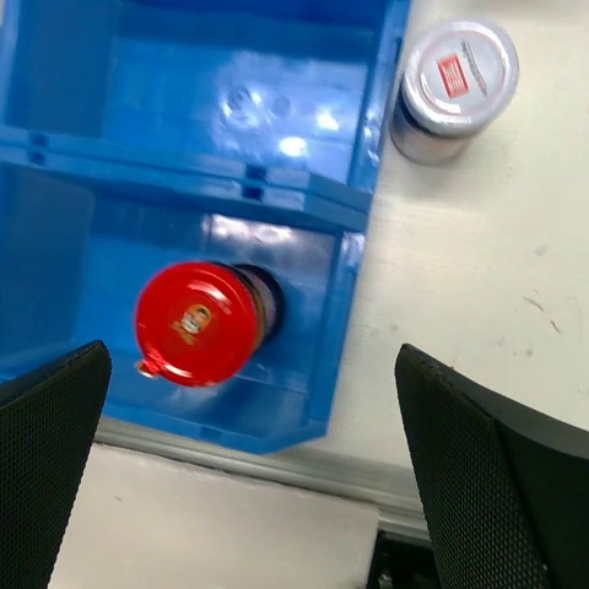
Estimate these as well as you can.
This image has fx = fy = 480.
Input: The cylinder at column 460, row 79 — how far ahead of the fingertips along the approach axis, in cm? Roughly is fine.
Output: 18
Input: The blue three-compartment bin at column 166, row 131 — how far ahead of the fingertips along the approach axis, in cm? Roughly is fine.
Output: 27
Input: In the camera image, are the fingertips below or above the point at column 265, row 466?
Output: above
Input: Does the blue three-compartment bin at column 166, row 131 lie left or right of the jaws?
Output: left
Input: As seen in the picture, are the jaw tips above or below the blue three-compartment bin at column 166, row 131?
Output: below
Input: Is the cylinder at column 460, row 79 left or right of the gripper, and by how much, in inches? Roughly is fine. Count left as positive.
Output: -4
